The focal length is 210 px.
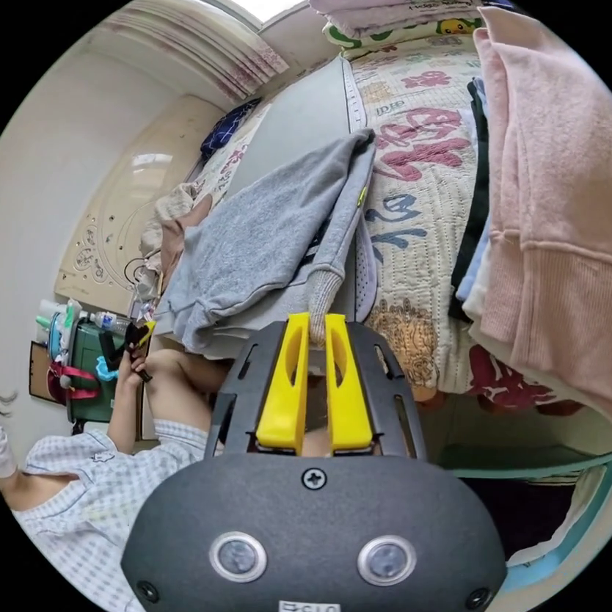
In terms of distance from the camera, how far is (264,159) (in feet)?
1.919

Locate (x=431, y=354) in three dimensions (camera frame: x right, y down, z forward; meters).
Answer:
(0.153, 0.058, 0.220)

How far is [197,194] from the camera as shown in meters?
1.090

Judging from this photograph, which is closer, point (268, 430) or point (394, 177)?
point (268, 430)

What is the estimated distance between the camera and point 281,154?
52.4cm

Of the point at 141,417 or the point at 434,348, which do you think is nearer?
the point at 434,348

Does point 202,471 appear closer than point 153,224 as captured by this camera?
Yes

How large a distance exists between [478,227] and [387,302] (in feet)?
0.493

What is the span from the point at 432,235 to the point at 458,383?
0.645 ft

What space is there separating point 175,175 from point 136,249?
738 millimetres

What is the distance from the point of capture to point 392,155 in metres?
0.323

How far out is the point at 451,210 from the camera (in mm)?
226

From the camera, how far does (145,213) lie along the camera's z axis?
1.217 metres

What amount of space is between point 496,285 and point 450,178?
0.219m

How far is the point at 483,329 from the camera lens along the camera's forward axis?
136mm

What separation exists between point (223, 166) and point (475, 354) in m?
1.307

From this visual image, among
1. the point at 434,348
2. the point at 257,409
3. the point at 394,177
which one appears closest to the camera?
the point at 257,409

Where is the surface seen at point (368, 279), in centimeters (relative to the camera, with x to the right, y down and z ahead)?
(8.4, -3.6, 27.0)

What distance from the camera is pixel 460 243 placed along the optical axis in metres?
0.212

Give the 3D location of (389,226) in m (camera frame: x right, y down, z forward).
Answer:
(0.125, -0.122, 0.287)

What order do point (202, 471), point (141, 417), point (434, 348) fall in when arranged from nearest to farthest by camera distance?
point (202, 471) → point (434, 348) → point (141, 417)

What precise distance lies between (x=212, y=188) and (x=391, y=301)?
3.598ft

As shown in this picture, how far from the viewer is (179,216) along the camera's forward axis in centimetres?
100.7
